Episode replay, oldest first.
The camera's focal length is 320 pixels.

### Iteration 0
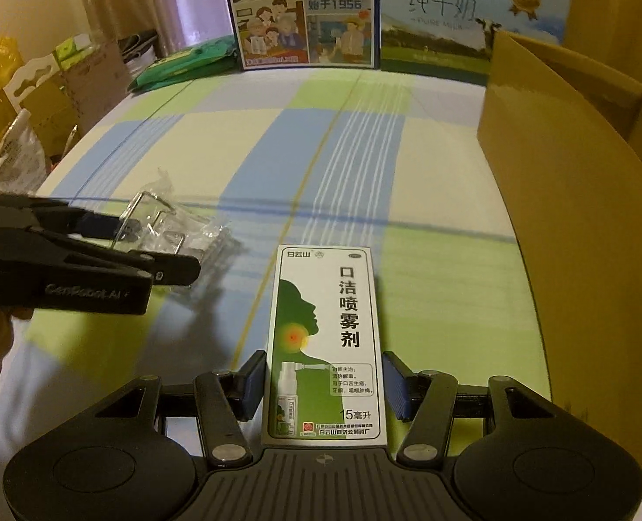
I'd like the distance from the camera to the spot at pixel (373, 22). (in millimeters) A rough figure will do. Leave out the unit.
373
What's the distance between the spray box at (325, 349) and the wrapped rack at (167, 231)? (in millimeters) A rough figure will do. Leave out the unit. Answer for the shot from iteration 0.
141
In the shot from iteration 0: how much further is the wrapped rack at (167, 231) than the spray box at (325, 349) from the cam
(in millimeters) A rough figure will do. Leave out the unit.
73

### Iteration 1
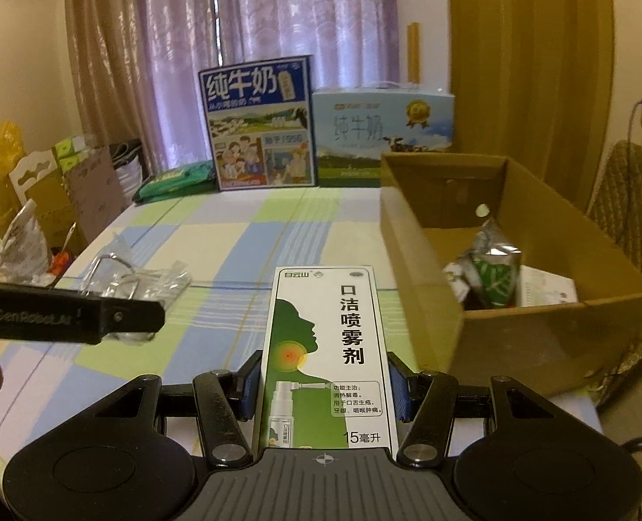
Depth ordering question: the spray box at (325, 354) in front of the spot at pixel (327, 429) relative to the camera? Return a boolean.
False
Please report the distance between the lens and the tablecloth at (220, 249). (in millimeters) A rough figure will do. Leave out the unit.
512
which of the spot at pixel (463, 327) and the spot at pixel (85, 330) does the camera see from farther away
spot at pixel (463, 327)
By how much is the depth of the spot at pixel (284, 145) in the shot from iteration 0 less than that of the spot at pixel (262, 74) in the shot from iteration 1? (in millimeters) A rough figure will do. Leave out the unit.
232
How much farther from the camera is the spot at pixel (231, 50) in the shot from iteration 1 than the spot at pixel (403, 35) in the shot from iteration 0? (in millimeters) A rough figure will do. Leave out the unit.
917
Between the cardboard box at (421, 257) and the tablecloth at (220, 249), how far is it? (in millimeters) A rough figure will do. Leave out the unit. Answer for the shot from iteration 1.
348
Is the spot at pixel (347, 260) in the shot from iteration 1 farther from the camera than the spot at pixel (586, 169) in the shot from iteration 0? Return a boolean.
True
